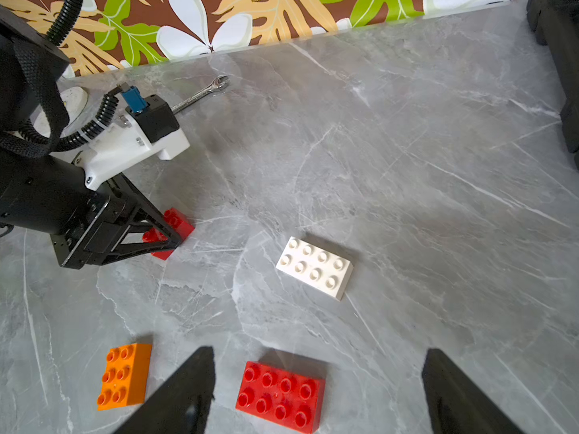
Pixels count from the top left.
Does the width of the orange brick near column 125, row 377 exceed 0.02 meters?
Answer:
yep
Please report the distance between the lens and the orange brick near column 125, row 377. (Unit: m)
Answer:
0.246 meters
